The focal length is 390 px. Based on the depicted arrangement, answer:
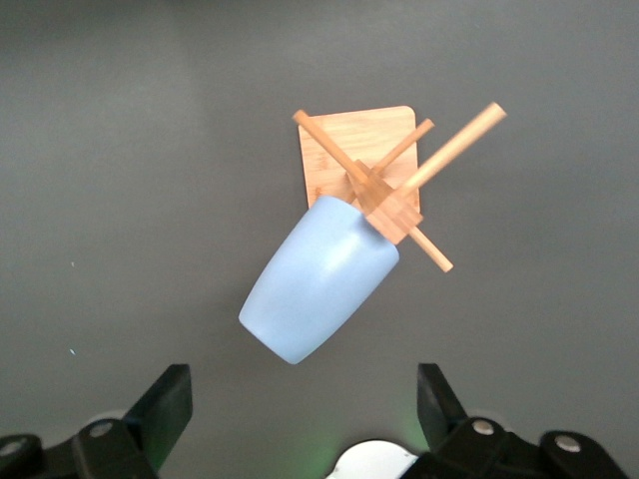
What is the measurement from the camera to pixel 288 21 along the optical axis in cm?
51.8

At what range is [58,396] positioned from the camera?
66.5 centimetres

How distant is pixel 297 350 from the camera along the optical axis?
0.257 meters

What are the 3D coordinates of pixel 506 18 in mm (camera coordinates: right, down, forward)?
(247, -299, 513)

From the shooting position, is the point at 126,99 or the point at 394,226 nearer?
the point at 394,226

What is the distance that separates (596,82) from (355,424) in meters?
0.645

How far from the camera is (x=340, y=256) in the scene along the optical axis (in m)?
0.253

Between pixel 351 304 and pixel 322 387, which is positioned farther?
pixel 322 387

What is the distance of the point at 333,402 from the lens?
660 millimetres

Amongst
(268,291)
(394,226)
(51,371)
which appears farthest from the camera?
(51,371)

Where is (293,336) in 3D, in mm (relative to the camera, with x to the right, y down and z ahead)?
(-19, 63, 253)

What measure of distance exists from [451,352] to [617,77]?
466 millimetres

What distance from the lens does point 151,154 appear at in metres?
0.563

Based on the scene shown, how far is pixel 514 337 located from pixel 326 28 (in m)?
0.552

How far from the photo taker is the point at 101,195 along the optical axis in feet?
1.900

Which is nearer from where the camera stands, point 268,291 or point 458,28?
point 268,291

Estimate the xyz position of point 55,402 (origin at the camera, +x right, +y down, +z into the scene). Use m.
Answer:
(-0.466, 0.283, 0.668)

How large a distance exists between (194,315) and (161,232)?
0.145 m

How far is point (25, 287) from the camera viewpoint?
0.617m

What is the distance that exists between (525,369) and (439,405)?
625mm

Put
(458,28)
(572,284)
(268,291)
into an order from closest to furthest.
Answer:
1. (268,291)
2. (458,28)
3. (572,284)

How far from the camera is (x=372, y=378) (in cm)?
64.8

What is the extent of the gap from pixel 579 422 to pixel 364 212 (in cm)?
67.7
